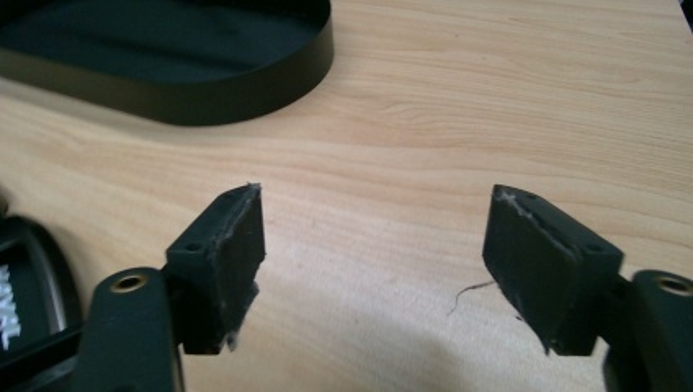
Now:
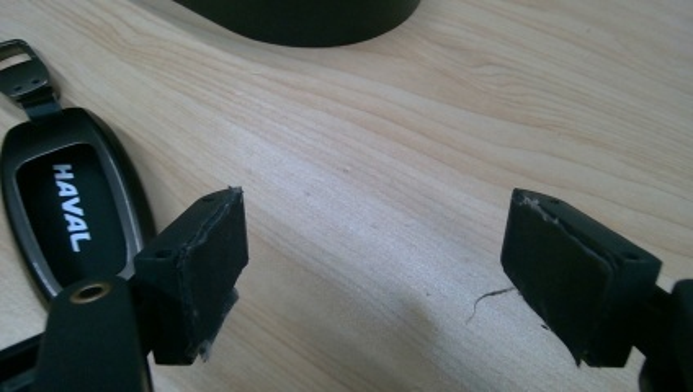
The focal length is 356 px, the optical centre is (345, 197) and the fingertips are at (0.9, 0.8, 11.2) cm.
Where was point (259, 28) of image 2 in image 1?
[188, 115]
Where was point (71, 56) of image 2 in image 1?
[20, 173]
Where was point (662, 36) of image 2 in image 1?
[551, 50]
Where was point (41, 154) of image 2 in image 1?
out of view
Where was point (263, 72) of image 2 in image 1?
[193, 152]
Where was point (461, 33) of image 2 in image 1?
[370, 83]
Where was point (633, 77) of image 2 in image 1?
[531, 87]
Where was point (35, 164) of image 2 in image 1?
out of view
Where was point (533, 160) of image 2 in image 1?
[447, 176]
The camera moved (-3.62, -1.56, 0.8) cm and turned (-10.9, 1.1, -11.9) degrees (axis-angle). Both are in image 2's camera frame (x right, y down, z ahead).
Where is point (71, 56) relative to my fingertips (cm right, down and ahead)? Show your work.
Same point in image 1: (20, 173)
Lens distortion: small
Without the rotation = (20, 173) rotated by (10.9, -1.1, 11.9) degrees = (10, 29)
Shift in x = 10 − 71 = -61 px
Pixels from centre = 10 − 345 = -335 px
Depth = (focal length × move right − pixels from centre × move ahead) ÷ shift = (356 × (-3.62) − (-335) × 0.8) ÷ (-61) = (-1288.72 − (-268)) ÷ (-61) = -1020.72 ÷ (-61) = 16.7 cm
Right of the camera ≈ -13.0 cm
Down from the camera ≈ -6.7 cm
From the fingertips = (right, down, depth) − fingertips = (-13.0, -6.7, 16.7) − (0.9, 0.8, 11.2) = (-13.9, -7.5, 5.5) cm
Between the fingers? no
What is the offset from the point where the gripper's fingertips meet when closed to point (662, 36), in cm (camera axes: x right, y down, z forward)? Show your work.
Same point in image 1: (551, 50)
Lens distortion: small
Without the rotation = (551, 50) rotated by (10.9, -1.1, 11.9) degrees = (595, 17)
Shift in x = 595 − 662 = -67 px
Pixels from centre = 595 − 345 = 250 px
Depth = (focal length × move right − pixels from centre × move ahead) ÷ shift = (356 × (-3.62) − 250 × 0.8) ÷ (-67) = (-1288.72 − 200) ÷ (-67) = -1488.72 ÷ (-67) = 22.2 cm
Right of the camera ≈ 20.0 cm
Down from the camera ≈ -10.1 cm
From the fingertips = (right, down, depth) − fingertips = (20.0, -10.1, 22.2) − (0.9, 0.8, 11.2) = (19.1, -10.9, 11.0) cm
Between the fingers? no
